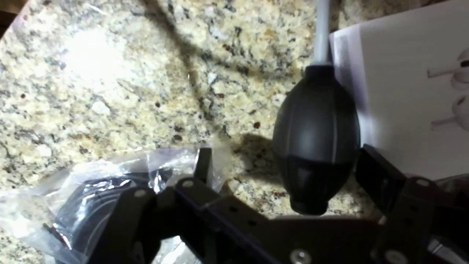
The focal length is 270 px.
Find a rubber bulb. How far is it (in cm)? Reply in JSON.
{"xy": [317, 135], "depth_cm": 14.7}
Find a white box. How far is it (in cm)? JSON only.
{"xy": [406, 95], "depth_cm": 15.1}
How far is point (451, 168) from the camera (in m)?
0.16
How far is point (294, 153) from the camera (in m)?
0.15
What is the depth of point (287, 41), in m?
0.19
